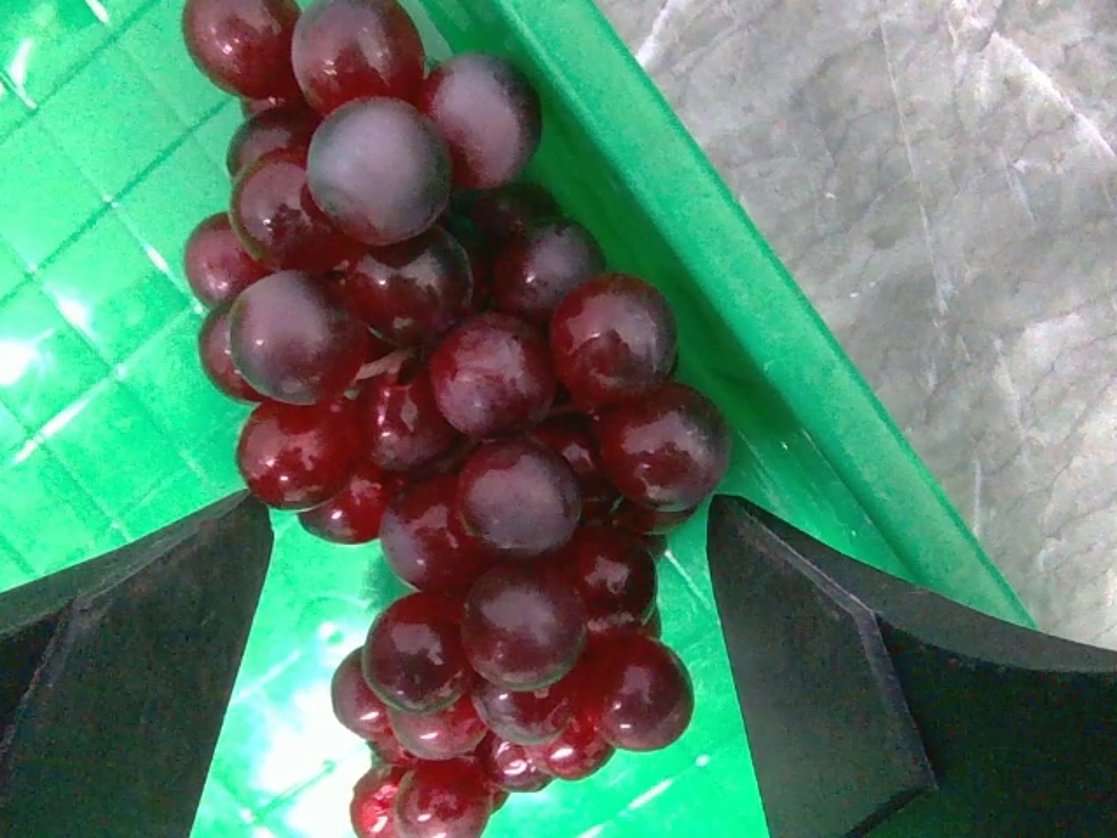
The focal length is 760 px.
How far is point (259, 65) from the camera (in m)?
0.127
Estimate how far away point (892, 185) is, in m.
0.168
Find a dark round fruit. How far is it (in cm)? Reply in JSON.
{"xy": [377, 152], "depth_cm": 10.4}
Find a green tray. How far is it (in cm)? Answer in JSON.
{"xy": [2, 426], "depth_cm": 18.4}
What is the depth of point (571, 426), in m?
0.128
